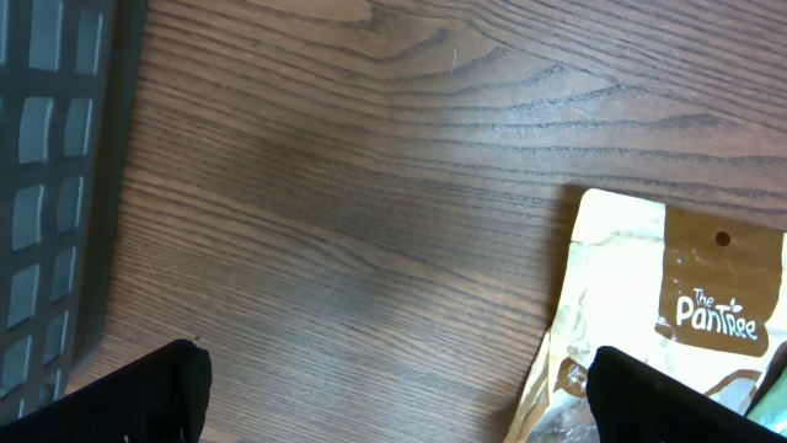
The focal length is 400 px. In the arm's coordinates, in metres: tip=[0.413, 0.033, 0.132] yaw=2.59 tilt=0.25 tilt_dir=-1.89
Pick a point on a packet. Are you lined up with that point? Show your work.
Packet: pixel (670, 295)
Spot straight below the gripper: (408, 230)
Gap right in the picture ~ 0.127 m
Gap up in the picture ~ -0.020 m
Picture right, in the arm's axes = (cos(yaw), sin(yaw)) = (cos(2.59), sin(2.59)) = (-0.852, 0.524)
Picture up, in the arm's axes = (-sin(yaw), cos(yaw)) = (-0.524, -0.852)
Move = gap right * picture right + gap up * picture up = 0.127 * (-0.852, 0.524) + (-0.020) * (-0.524, -0.852) = (-0.098, 0.084) m
New position = tip + move = (0.413, 0.033) + (-0.098, 0.084) = (0.315, 0.117) m
Length of the move = sqrt((-0.098)**2 + 0.084**2) = 0.129 m
Lined up (within 0.02 m)? 0.129 >= 0.02, so no
